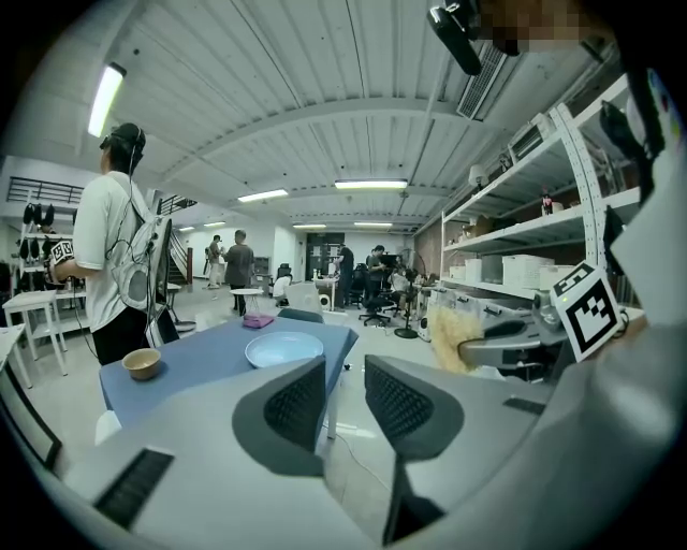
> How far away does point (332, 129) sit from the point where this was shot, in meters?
about 1.606 meters
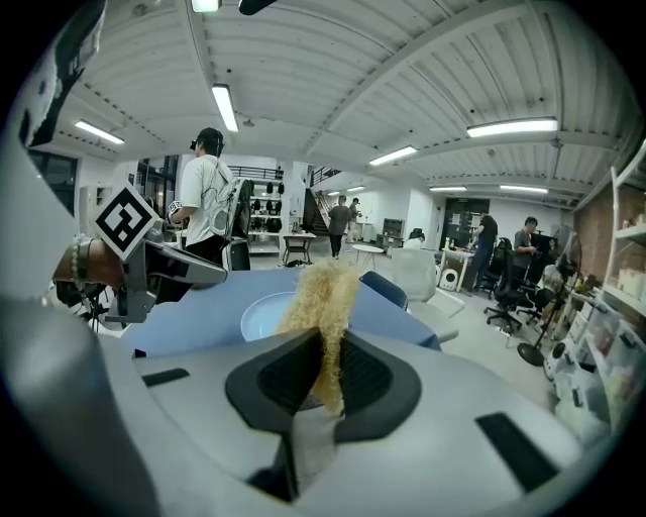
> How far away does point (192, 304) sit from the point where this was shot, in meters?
about 0.348 meters
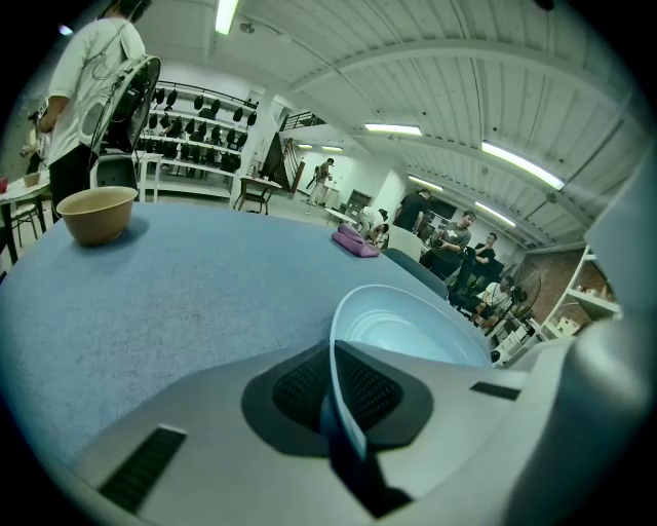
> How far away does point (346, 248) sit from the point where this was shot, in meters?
about 0.406 meters
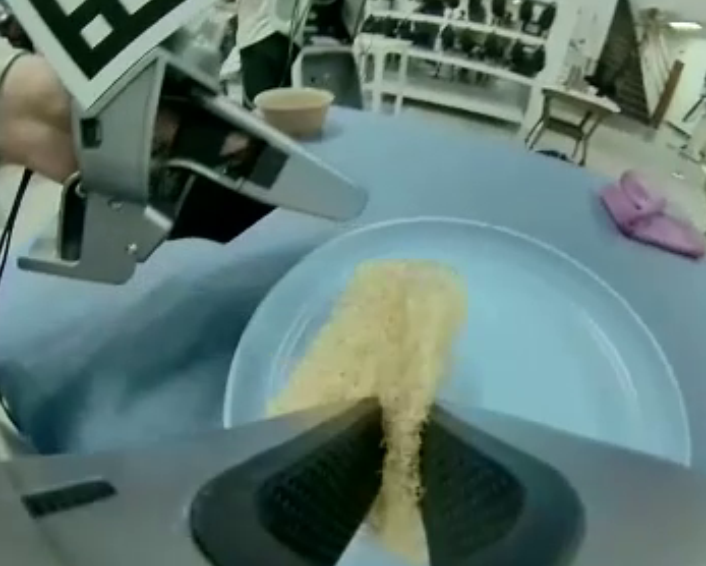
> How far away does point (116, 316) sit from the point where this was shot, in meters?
about 0.202 meters
